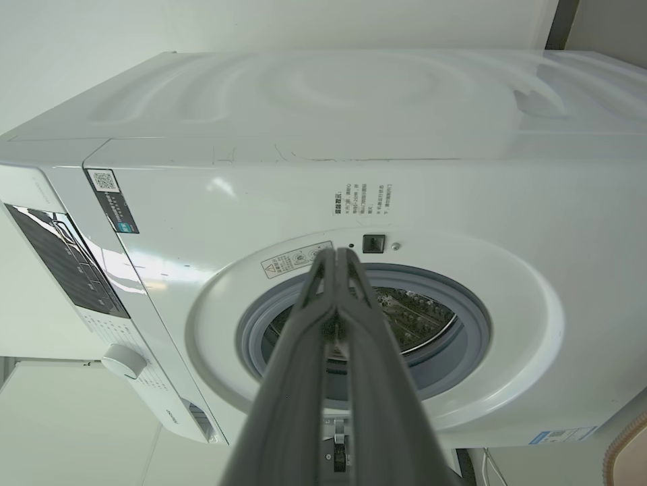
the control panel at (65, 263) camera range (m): 0.35
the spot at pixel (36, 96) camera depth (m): 0.79
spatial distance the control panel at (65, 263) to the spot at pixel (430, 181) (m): 0.38
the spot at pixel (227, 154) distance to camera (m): 0.27
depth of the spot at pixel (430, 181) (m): 0.26
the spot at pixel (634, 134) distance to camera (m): 0.29
